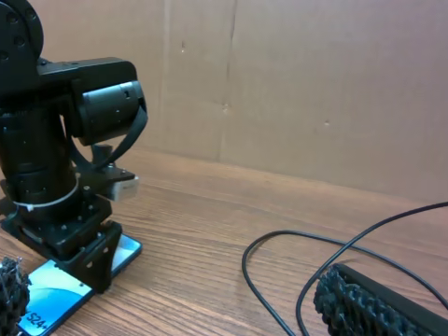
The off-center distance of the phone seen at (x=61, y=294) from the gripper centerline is 12.1 cm to the left.
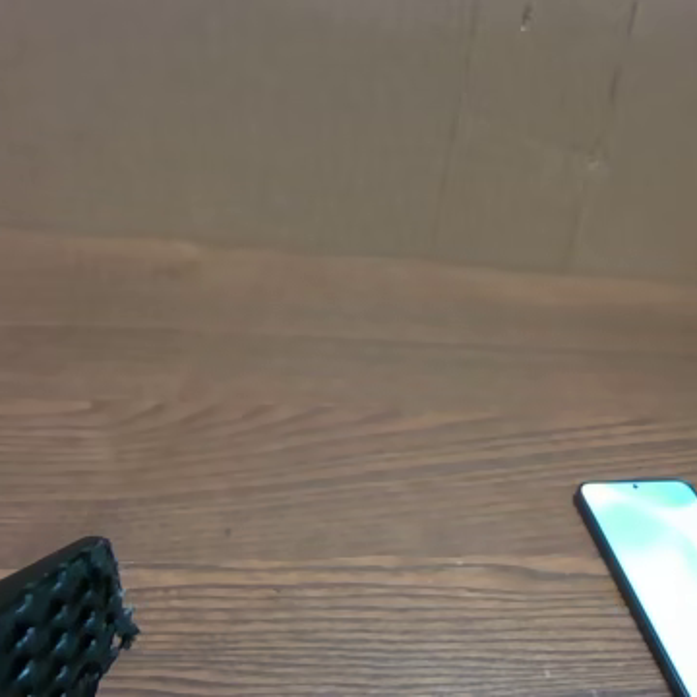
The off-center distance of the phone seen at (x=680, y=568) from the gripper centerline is 13.0 cm to the right.
